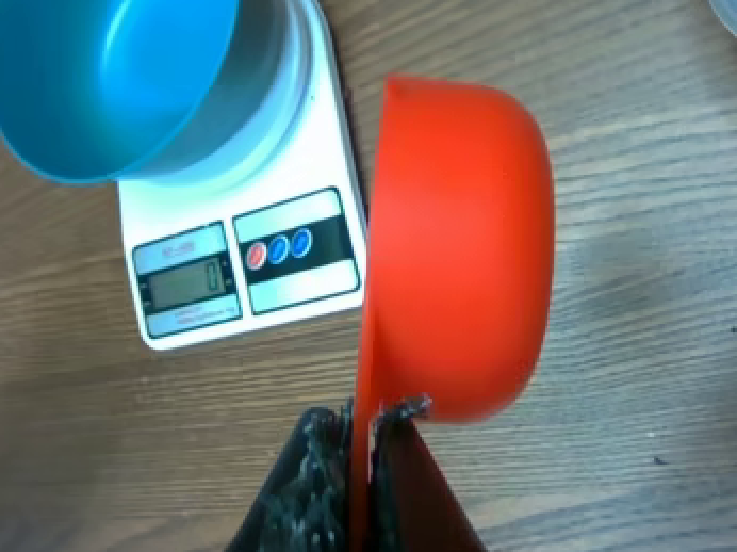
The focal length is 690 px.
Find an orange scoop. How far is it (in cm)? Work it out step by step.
Pixel: (461, 205)
Opposite edges: (363, 324), (541, 339)
Apparent size = √((541 - 363)² + (339 - 324)²) = 179 px
True size ≈ 2.7 cm
Depth = focal length · true size / apparent size = 690 · 2.7 / 179 = 10.4 cm
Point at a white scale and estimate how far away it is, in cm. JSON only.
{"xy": [243, 226], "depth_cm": 37.9}
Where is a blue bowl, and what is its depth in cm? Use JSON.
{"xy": [135, 15], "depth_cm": 40.6}
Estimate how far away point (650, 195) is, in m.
0.32
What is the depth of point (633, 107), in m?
0.32
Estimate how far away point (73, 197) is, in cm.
46.6
